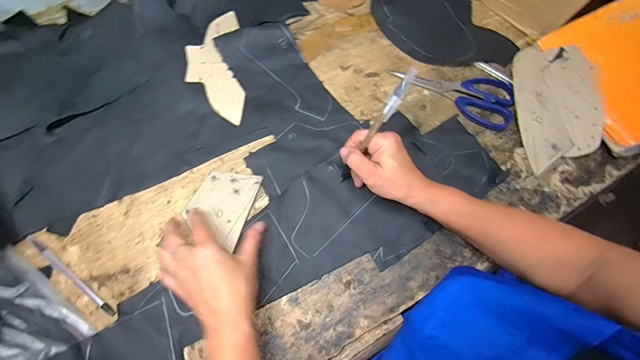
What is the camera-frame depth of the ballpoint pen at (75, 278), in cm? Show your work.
Opposite edges: (28, 236), (113, 316)
True size across the line of sight ≈ 13.5 cm
Apparent size = √((113 − 28)² + (316 − 236)²) = 117 px
Focal length ≈ 310 px
Depth = focal length × true size ÷ apparent size = 310 × 13.5 ÷ 117 = 35.8 cm
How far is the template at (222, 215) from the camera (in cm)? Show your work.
Opposite edges: (261, 176), (229, 252)
True size across the line of sight ≈ 10.5 cm
Apparent size = √((261 − 229)² + (252 − 176)²) = 82 px
Depth = focal length × true size ÷ apparent size = 310 × 10.5 ÷ 82 = 39.7 cm
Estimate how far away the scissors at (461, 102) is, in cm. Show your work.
Opposite edges: (416, 76), (514, 117)
True size across the line of sight ≈ 15.8 cm
Apparent size = √((514 − 416)² + (117 − 76)²) = 106 px
Depth = focal length × true size ÷ apparent size = 310 × 15.8 ÷ 106 = 46.2 cm
